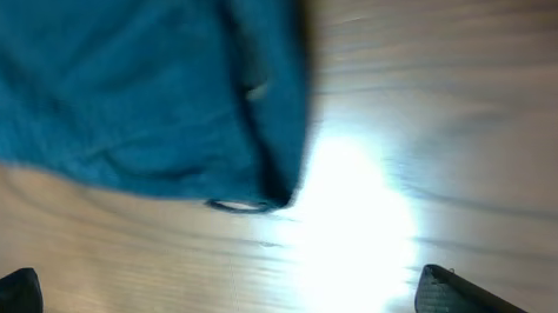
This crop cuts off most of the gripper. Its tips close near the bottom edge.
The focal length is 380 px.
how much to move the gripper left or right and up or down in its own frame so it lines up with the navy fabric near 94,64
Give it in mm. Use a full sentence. The sideways and vertical offset from the gripper's axis to the navy fabric near 94,64 is 87 mm left and 24 mm up.
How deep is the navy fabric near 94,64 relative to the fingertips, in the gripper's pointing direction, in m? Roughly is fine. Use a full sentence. To be level with the navy fabric near 94,64, the gripper must still advance 0.18 m.
